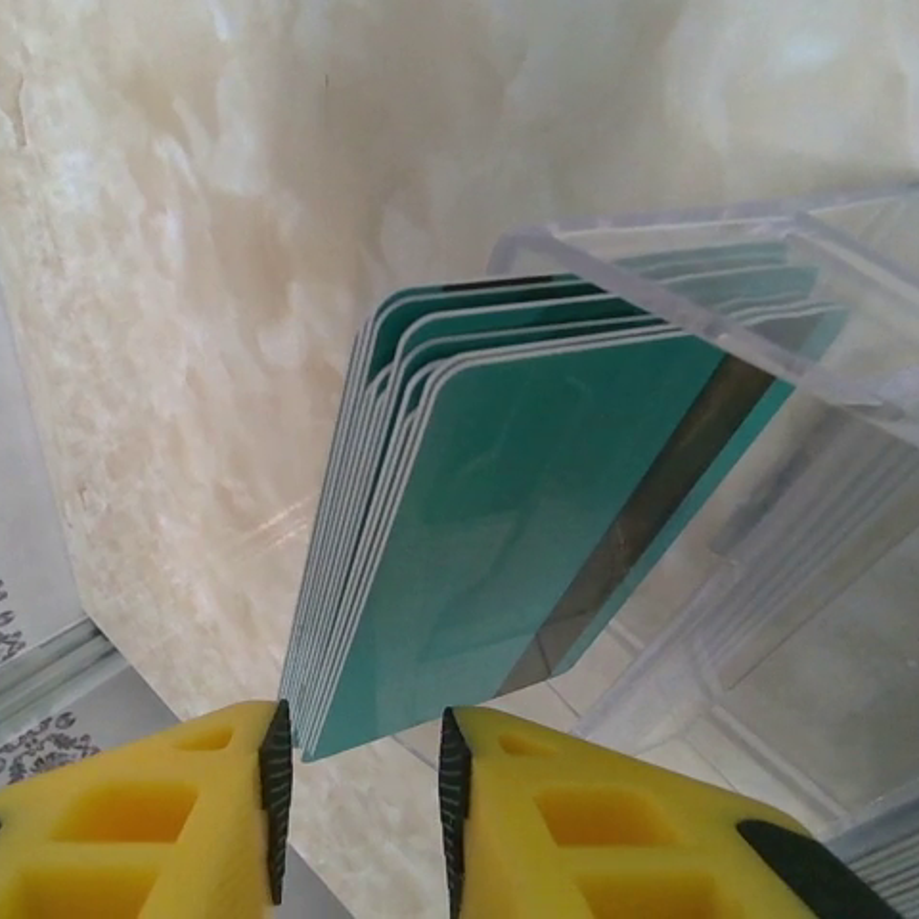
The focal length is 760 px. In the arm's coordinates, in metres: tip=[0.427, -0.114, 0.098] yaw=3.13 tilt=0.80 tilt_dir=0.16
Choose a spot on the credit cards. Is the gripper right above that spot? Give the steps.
Credit cards: pixel (527, 481)
Going straight down, the gripper lands at: (493, 634)
Gap right in the picture ≈ 0.006 m
Gap up in the picture ≈ 0.033 m
Picture right, in the arm's axes = (cos(yaw), sin(yaw)) = (cos(3.13), sin(3.13)) = (-1.000, 0.012)
Picture up, in the arm's axes = (-sin(yaw), cos(yaw)) = (-0.012, -1.000)
Move = gap right * picture right + gap up * picture up = 0.006 * (-1.000, 0.012) + 0.033 * (-0.012, -1.000) = (-0.006, -0.033) m
Goal = tip + move = (0.427, -0.114) + (-0.006, -0.033) = (0.421, -0.147) m
Length of the move = sqrt((-0.006)^2 + (-0.033)^2) = 0.034 m
Lined up (within 0.02 m)? 0.034 >= 0.02, so no
